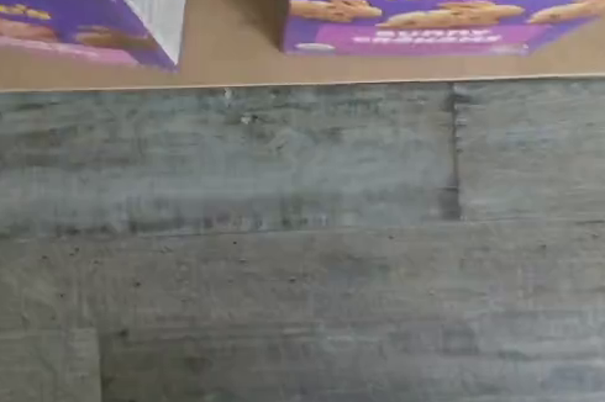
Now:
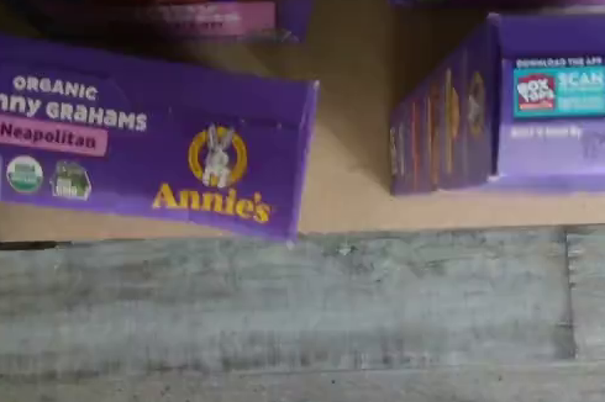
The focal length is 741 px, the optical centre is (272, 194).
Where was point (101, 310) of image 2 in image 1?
[10, 175]
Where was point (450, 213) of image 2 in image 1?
[334, 68]
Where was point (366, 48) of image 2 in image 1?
out of view
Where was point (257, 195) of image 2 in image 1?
out of view
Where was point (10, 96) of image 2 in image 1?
out of view
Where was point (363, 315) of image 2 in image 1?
[263, 180]
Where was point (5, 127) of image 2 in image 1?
out of view
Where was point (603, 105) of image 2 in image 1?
out of view
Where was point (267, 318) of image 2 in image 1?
[172, 184]
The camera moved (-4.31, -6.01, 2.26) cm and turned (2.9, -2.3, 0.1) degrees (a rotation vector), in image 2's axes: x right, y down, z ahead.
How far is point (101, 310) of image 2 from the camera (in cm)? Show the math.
Same point in image 1: (10, 175)
Lens distortion: small
With the camera's turn undone = (10, 175) rotated by (-2.9, 2.3, -0.1) degrees = (43, 213)
Parallax in y = 213 − 310 = -97 px
Pixels from centre = 213 − 194 = 19 px
Depth = (focal length × move down − pixels from centre × move ahead) / parallax = (741 × (-6.01) − 19 × 2.26) / (-97) = (-4453.41 − 42.94) / (-97) = -4496.35 / (-97) = 46.4 cm
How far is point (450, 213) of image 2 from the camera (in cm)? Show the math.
Same point in image 1: (334, 68)
Lens distortion: small
With the camera's turn undone = (334, 68) rotated by (-2.9, 2.3, -0.1) degrees = (363, 106)
Parallax in y = 106 − 213 = -107 px
Pixels from centre = 106 − 194 = -88 px
Depth = (focal length × move down − pixels from centre × move ahead) / parallax = (741 × (-6.01) − (-88) × 2.26) / (-107) = (-4453.41 − (-198.88)) / (-107) = -4254.53 / (-107) = 39.8 cm
